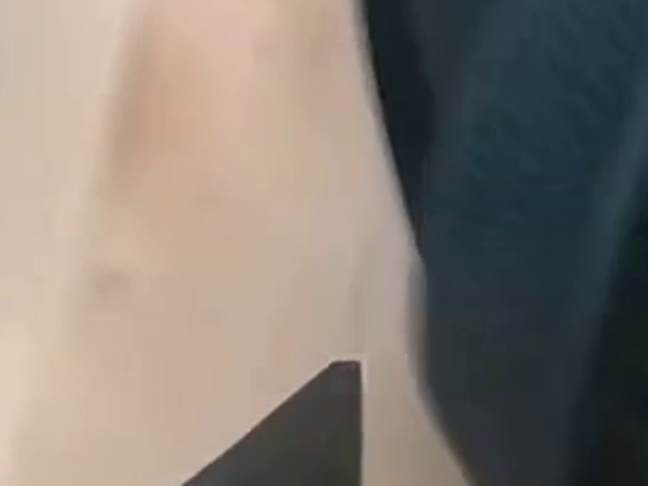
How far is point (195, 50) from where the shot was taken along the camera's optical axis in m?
0.18

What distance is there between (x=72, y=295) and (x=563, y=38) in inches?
4.83

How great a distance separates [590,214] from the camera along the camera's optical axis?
0.09 meters

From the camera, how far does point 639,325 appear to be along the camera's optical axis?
13.7cm

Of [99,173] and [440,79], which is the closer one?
[440,79]

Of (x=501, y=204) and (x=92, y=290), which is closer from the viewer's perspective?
(x=501, y=204)

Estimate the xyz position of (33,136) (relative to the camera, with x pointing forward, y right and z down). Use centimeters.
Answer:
(18.6, -6.5, -2.4)

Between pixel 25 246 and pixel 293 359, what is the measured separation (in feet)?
0.22

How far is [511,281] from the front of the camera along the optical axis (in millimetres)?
99

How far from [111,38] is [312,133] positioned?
54 mm

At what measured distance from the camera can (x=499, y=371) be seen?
0.10m

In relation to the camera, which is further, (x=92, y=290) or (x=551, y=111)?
(x=92, y=290)

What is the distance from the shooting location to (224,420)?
16.2cm

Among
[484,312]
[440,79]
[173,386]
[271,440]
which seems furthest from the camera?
[173,386]

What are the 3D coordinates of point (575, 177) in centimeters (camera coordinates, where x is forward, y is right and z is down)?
(9.3, 3.0, -0.8)

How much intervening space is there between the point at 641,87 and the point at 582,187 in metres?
0.01

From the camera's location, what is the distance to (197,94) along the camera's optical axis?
0.17m

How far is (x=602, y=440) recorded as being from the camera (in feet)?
0.29

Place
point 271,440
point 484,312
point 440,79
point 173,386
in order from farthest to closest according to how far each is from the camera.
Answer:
point 173,386 → point 440,79 → point 484,312 → point 271,440

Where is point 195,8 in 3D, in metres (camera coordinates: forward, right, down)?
(0.178, -0.028, -0.051)

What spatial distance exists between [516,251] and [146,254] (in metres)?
0.10

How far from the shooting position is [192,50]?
0.579ft

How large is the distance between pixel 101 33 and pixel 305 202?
64 mm
